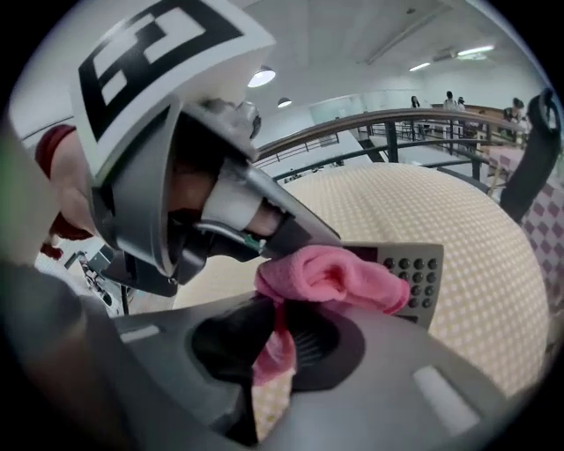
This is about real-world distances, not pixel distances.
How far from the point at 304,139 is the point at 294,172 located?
270 mm

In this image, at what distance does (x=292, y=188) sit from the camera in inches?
27.88

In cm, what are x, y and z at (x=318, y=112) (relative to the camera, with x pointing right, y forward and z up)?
(178.2, 529.1, 558.7)

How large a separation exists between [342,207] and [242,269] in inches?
14.08

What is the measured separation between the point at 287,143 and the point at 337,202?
0.644m

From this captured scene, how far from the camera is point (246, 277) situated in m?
0.333

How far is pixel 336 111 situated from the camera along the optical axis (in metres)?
5.229

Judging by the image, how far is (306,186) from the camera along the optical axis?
25.98 inches

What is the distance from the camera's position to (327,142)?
6.164 m

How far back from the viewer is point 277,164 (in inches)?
271.98

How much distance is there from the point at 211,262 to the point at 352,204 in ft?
1.726

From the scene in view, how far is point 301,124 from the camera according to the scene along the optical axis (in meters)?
5.668

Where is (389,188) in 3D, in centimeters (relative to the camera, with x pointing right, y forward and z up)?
(36.3, 37.4, 12.7)

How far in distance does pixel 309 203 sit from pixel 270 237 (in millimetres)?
430

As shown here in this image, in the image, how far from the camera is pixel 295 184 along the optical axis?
751 millimetres

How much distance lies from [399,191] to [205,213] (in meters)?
0.508

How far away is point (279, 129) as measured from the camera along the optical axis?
574.6 centimetres

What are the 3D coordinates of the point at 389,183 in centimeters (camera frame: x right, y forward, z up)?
(38.6, 39.1, 15.0)
